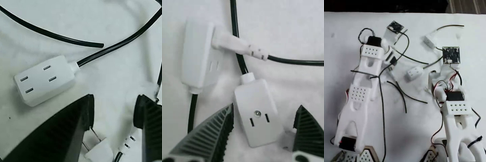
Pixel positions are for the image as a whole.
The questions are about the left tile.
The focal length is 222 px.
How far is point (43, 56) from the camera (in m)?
0.221
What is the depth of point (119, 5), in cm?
23.8
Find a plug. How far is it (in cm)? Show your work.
Pixel: (99, 154)
Edge pixels: (92, 161), (107, 139)
Apparent size = √((107 - 92)² + (161 - 139)²) = 27 px
Physical size ≈ 2.1 cm
Depth = focal length × physical size / apparent size = 222 × 2.1 / 27 = 17.3 cm
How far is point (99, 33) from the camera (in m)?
0.228
